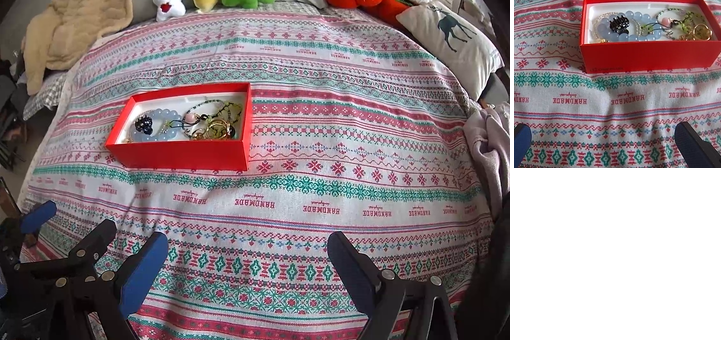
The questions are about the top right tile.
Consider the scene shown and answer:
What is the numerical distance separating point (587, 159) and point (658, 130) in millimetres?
85

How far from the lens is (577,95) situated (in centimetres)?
19.7

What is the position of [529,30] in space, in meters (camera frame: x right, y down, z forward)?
(-0.139, -0.084, 0.234)

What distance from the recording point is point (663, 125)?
18.9 cm

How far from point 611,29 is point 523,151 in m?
0.16

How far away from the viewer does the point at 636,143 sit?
0.590ft

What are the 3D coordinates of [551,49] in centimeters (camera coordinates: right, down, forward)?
(-8.9, -4.6, 21.4)

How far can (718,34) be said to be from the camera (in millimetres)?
190

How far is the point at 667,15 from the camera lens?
0.22 m

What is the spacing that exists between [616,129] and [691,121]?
91 millimetres

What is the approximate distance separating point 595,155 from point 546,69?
0.388 ft

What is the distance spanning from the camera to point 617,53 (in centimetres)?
18.5

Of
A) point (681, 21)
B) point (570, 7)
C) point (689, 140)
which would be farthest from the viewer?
point (570, 7)

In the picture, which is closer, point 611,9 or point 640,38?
point 640,38

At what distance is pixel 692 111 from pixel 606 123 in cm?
10.5

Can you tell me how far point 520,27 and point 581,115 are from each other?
0.597 ft

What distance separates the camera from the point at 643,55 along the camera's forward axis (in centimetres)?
19.1

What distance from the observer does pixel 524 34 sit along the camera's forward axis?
22.8 cm

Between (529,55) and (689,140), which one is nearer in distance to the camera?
(689,140)

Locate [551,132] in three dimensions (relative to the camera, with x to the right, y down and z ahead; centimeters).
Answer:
(-7.4, 5.6, 17.8)

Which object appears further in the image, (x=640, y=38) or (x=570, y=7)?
(x=570, y=7)

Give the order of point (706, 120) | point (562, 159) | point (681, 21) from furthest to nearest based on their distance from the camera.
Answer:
1. point (681, 21)
2. point (706, 120)
3. point (562, 159)

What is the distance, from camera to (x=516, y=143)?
8.4 centimetres
